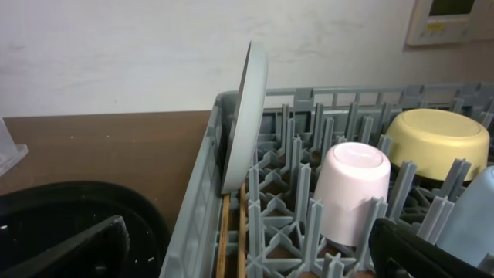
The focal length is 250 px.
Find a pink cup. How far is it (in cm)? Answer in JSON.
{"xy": [353, 177], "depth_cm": 21.6}
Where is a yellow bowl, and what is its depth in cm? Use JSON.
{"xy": [436, 136], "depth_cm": 28.5}
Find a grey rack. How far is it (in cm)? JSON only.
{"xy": [304, 127], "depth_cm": 46.5}
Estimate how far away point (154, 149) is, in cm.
48.2
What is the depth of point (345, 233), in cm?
24.1
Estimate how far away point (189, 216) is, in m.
0.194
